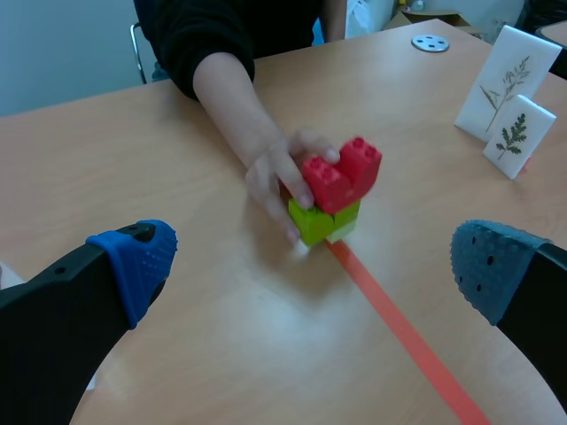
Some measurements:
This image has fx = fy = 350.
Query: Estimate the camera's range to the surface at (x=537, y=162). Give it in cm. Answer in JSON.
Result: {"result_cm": 48.7}
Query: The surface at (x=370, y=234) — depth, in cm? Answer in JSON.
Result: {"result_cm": 39.4}
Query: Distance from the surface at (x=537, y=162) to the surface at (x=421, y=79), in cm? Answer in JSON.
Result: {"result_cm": 25.1}
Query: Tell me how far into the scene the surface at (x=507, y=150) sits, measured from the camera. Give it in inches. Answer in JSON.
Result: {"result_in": 17.9}
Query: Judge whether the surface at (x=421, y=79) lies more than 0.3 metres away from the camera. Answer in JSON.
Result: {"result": true}
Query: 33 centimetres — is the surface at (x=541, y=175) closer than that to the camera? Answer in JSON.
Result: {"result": false}
